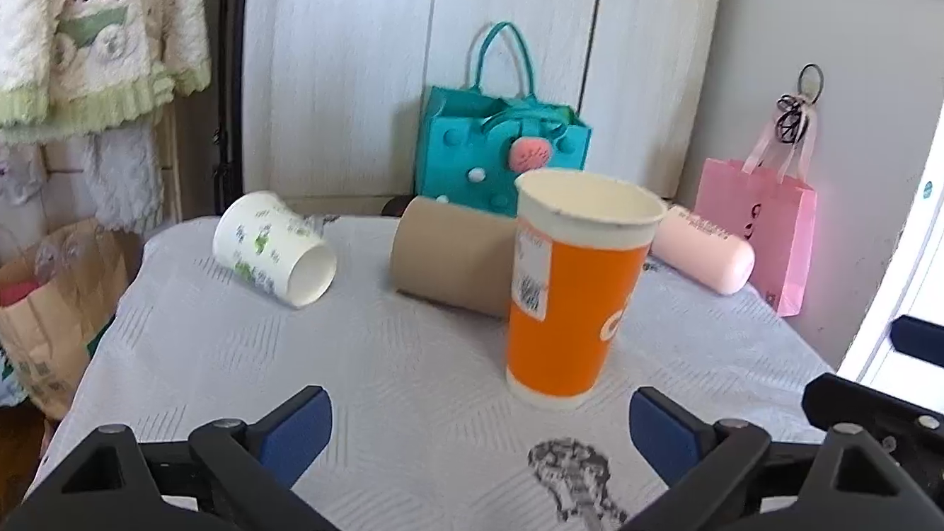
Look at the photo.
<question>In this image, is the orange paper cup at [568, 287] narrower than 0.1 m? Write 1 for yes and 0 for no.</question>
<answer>1</answer>
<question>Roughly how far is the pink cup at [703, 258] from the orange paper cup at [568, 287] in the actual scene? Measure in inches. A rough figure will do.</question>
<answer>11 in</answer>
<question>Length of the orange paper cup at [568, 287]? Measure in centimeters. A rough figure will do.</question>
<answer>14 cm</answer>
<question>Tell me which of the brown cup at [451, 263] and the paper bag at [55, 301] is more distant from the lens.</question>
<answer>the paper bag</answer>
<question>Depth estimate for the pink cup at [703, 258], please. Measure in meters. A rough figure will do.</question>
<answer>0.50 m</answer>
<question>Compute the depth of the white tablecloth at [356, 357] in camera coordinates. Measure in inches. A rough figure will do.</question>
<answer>14 in</answer>
